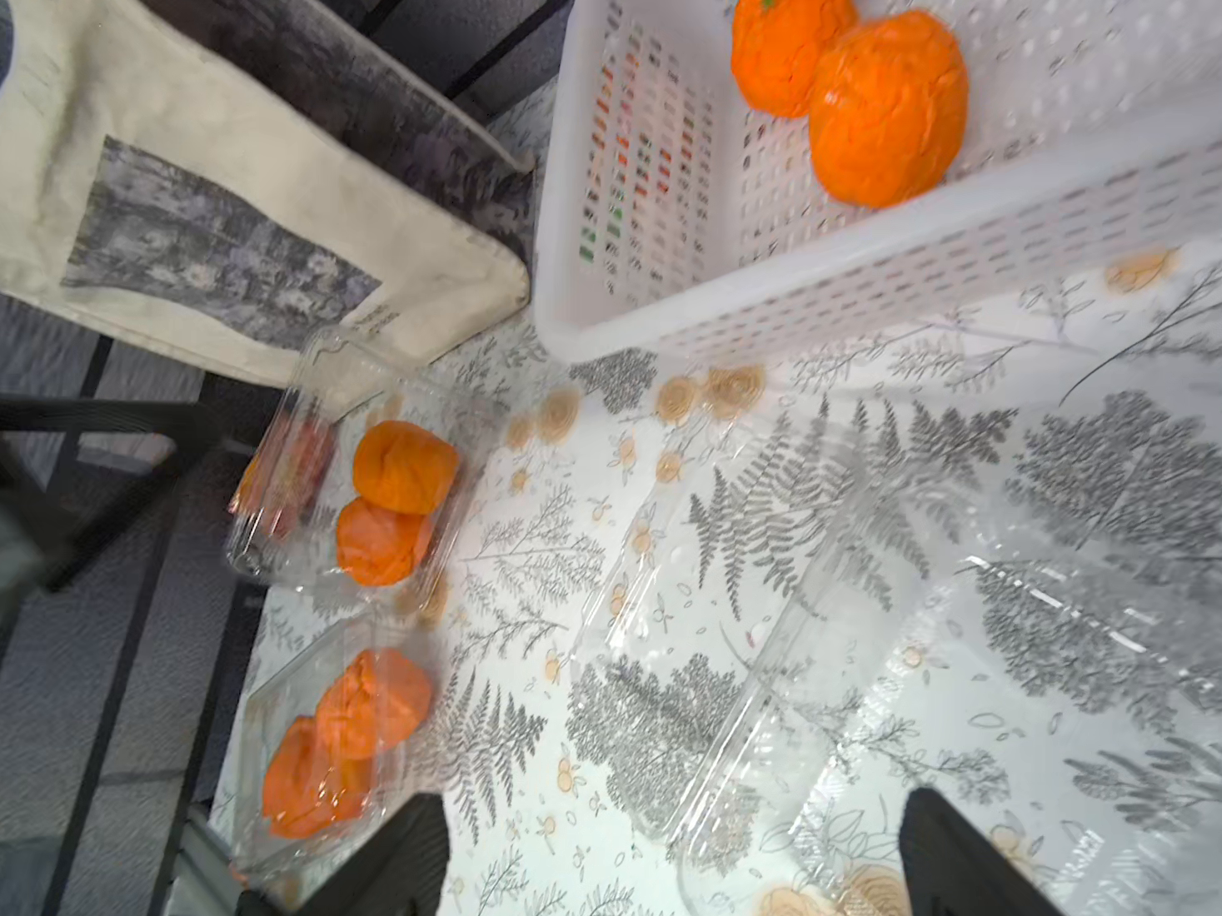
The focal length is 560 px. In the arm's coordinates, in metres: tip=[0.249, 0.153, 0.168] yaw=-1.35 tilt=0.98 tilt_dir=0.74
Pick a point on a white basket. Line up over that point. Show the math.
White basket: pixel (1111, 81)
Where the gripper would land: (919, 766)
Gap right in the picture ≈ 0.112 m
Gap up in the picture ≈ 0.247 m
Picture right, in the arm's axes = (cos(yaw), sin(yaw)) = (cos(-1.35), sin(-1.35)) = (0.219, -0.976)
Picture up, in the arm's axes = (-sin(yaw), cos(yaw)) = (0.976, 0.219)
Move = gap right × picture right + gap up × picture up = 0.112 × (0.219, -0.976) + 0.247 × (0.976, 0.219) = (0.266, -0.055) m
Target = tip + move = (0.249, 0.153) + (0.266, -0.055) = (0.515, 0.098) m
Length of the move = √(0.266² + (-0.055)²) = 0.272 m
Already lined up (within 0.02 m)? 0.272 ≥ 0.02, so no
